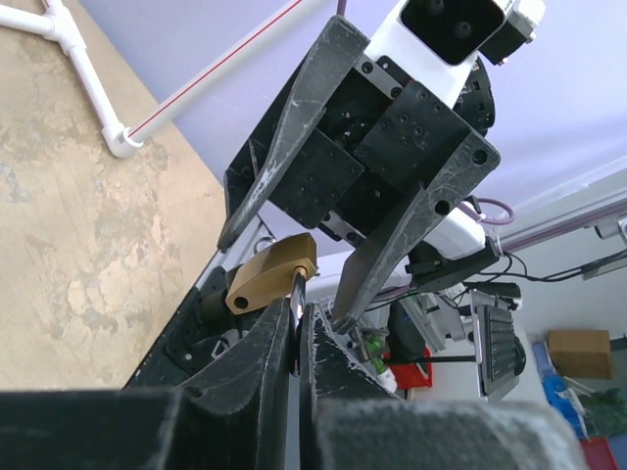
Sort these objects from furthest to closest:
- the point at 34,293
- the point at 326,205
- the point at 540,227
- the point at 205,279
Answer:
the point at 540,227 > the point at 205,279 > the point at 34,293 > the point at 326,205

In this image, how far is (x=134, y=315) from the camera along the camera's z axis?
571mm

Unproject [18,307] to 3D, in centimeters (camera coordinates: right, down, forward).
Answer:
(-31.9, 7.9, 45.4)

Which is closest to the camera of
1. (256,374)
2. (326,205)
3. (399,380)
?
(256,374)

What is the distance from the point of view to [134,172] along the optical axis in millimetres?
672

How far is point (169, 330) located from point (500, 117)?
661 millimetres

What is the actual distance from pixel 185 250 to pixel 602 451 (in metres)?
2.735

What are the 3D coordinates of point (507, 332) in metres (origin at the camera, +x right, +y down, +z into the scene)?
(0.407, 0.204, 0.868)

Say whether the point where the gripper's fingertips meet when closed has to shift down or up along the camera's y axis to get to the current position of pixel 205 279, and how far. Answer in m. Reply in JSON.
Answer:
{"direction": "down", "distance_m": 0.049}

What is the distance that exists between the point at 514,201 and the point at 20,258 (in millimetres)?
829

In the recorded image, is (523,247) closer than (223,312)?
No

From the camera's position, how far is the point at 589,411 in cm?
265.2

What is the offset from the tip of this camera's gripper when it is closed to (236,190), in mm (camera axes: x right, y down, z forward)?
(-34, -48, 68)

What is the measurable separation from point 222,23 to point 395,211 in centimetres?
63.6

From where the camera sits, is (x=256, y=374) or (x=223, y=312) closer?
(x=256, y=374)

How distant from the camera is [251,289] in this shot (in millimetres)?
175

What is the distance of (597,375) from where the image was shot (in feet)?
8.858

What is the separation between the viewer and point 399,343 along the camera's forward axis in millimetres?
1901

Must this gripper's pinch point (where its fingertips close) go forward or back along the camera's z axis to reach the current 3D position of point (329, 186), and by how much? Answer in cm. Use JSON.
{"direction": "forward", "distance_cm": 8.6}

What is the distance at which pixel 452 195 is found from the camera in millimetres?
209

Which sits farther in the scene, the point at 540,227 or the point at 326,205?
the point at 540,227

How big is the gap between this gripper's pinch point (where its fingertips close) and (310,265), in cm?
2.2

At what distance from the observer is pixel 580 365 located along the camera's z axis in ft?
8.918

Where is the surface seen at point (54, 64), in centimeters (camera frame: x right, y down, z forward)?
(-38.2, -25.2, 62.2)

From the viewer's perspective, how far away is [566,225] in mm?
737

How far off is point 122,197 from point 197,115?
0.843ft

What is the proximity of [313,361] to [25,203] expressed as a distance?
54.4 centimetres
